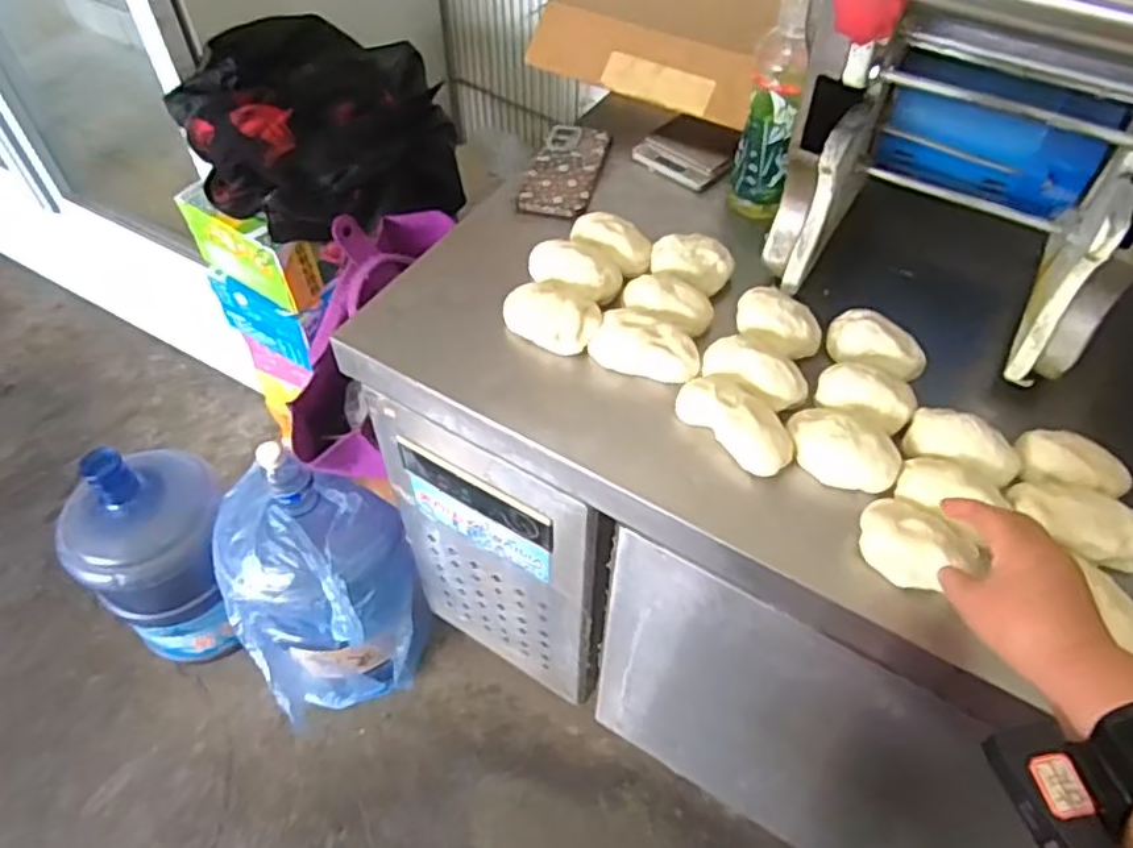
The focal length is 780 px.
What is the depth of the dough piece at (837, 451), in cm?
64.6
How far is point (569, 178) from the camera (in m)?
0.902
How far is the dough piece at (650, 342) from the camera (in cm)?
72.2
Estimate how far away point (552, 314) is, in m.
0.724
